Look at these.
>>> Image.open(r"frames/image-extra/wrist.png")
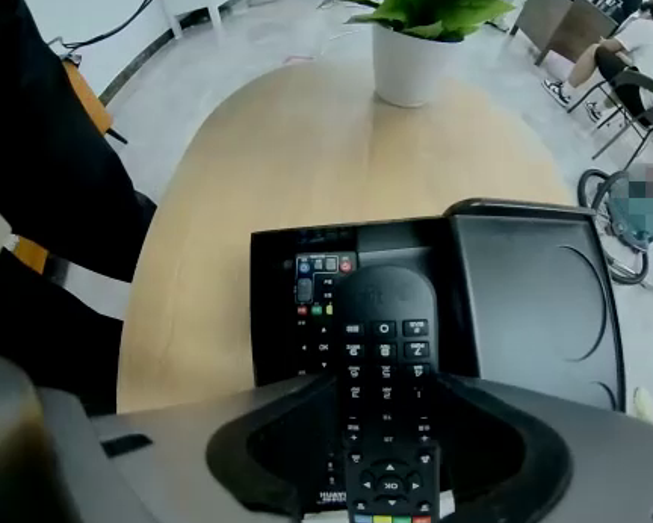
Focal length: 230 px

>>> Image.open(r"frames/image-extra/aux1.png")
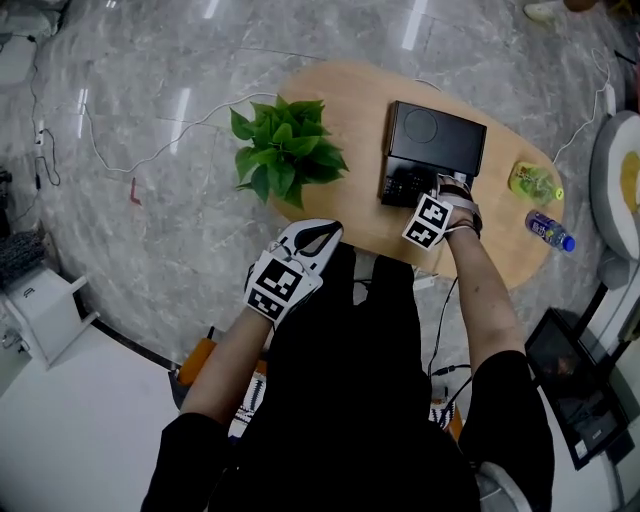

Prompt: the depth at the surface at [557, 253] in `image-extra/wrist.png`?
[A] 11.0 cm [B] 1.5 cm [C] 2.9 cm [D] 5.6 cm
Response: [A] 11.0 cm

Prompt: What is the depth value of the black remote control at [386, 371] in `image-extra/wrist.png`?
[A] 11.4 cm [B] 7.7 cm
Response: [B] 7.7 cm

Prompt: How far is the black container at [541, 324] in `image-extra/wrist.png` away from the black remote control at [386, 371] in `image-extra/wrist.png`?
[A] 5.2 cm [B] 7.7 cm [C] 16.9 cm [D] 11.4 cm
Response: [D] 11.4 cm

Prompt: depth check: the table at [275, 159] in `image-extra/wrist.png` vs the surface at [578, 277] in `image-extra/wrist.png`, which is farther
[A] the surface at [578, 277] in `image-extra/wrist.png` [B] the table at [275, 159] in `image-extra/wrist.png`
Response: [B] the table at [275, 159] in `image-extra/wrist.png`

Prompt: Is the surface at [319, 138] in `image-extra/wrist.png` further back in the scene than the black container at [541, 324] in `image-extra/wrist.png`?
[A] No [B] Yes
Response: [B] Yes

